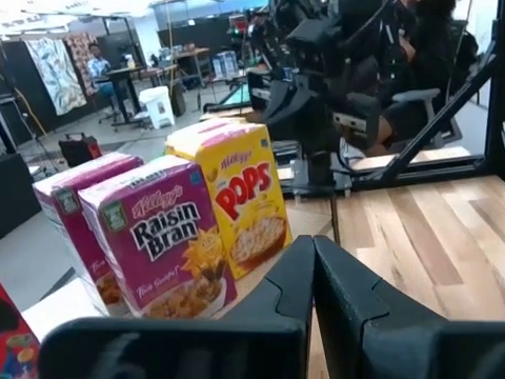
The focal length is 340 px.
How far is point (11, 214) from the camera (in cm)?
284.7
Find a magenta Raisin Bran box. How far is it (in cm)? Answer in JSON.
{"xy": [147, 206], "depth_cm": 21.6}
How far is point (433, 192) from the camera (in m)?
0.692
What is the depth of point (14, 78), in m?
3.724
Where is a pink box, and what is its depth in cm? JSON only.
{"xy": [56, 190], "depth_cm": 23.7}
